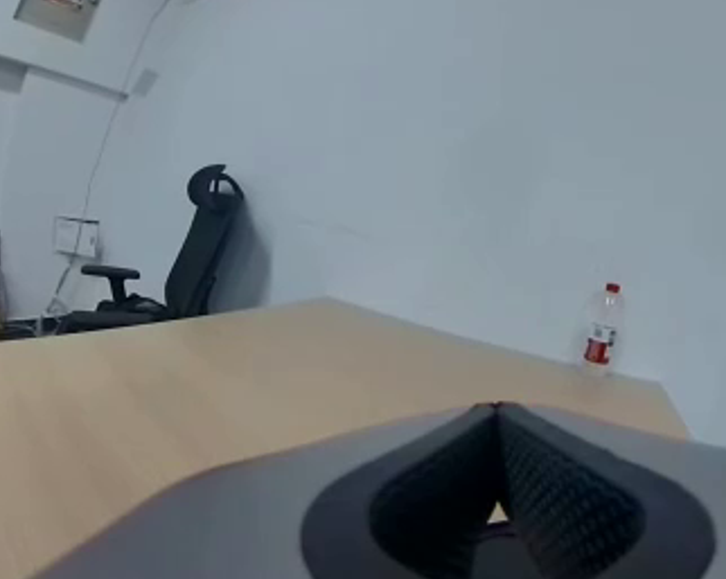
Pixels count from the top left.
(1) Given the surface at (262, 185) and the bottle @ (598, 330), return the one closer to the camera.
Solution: Closer: the bottle @ (598, 330)
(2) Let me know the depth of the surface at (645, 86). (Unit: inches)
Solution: Roughly 22.2 in.
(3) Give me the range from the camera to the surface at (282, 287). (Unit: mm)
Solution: Roughly 1310 mm.
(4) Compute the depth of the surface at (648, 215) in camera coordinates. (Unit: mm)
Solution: About 611 mm from the camera.
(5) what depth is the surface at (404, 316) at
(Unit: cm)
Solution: Roughly 103.2 cm.
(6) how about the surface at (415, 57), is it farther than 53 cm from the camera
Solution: Yes
